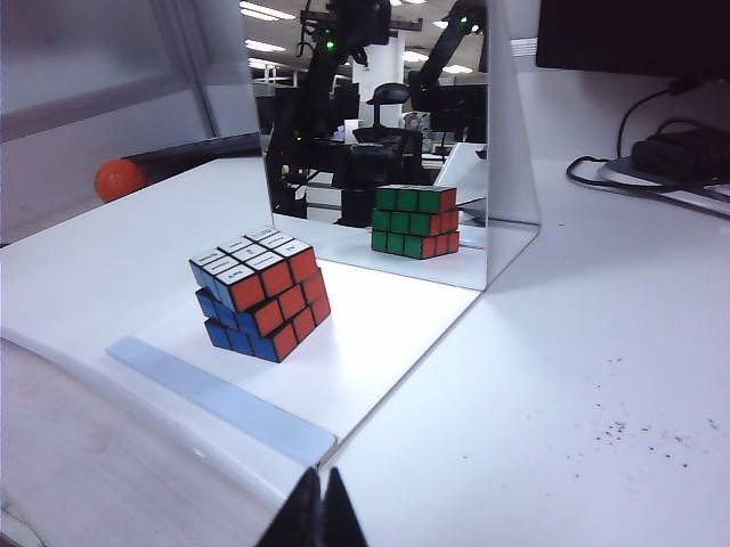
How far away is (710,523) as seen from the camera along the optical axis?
188 millimetres

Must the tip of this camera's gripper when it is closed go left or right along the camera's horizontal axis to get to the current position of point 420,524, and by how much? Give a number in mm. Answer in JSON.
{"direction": "right", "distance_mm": 28}

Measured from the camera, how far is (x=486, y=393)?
26.3 cm

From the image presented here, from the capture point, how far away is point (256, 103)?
0.387 meters

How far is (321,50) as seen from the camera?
369 millimetres

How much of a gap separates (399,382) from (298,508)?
199 millimetres

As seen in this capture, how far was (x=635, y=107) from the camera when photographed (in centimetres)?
54.3

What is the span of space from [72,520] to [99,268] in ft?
0.954

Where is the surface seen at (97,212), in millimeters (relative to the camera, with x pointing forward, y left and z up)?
(629, 330, 72)

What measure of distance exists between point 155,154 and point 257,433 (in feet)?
2.205

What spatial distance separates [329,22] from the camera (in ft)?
1.180

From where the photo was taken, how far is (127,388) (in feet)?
1.009

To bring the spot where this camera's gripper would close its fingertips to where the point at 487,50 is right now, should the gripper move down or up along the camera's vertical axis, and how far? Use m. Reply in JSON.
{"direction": "up", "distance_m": 0.166}

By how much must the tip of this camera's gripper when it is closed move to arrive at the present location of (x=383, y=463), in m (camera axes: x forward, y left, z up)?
(0.138, -0.014, -0.049)

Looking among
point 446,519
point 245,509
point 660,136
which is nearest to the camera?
point 446,519

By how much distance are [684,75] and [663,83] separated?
8.2 cm

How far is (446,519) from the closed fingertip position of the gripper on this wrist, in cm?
13.1

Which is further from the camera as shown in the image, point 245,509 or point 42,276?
point 42,276

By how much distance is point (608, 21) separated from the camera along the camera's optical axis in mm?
481

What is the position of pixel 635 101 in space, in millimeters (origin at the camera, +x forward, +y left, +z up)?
(542, -275, 177)

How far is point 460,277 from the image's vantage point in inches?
14.31

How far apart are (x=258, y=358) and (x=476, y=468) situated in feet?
0.490

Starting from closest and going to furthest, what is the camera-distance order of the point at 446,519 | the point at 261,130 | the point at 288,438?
the point at 446,519, the point at 288,438, the point at 261,130

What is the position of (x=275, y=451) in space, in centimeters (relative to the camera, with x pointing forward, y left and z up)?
(24.7, 4.6, -8.5)

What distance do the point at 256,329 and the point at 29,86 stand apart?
672 millimetres

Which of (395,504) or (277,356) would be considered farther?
(277,356)

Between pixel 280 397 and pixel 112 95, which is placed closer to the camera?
pixel 280 397
